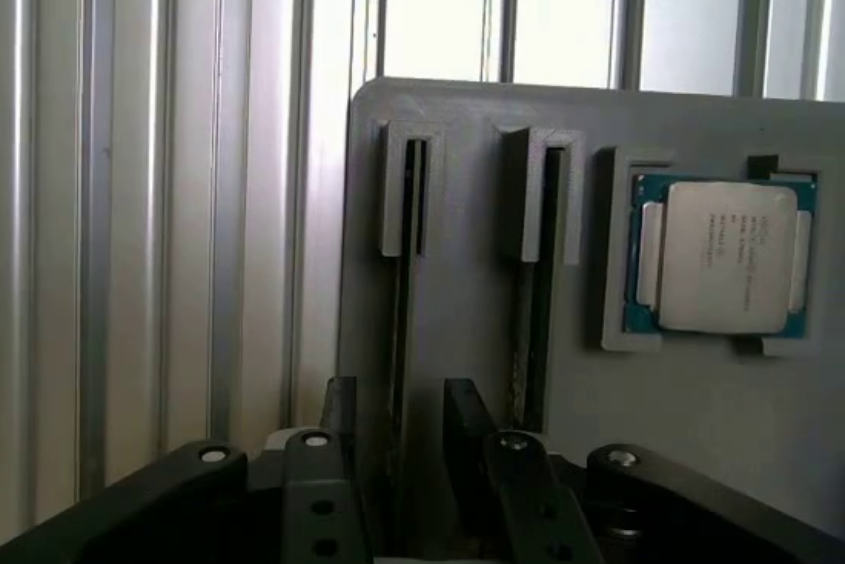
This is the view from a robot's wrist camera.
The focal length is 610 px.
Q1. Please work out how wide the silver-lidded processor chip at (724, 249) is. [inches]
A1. 1.5

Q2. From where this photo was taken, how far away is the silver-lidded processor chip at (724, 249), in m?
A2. 0.167

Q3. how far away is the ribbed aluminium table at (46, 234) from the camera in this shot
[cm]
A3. 18.1

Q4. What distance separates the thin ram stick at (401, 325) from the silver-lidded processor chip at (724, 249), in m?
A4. 0.092

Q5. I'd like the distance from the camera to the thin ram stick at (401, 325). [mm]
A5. 175

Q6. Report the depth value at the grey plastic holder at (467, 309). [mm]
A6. 180

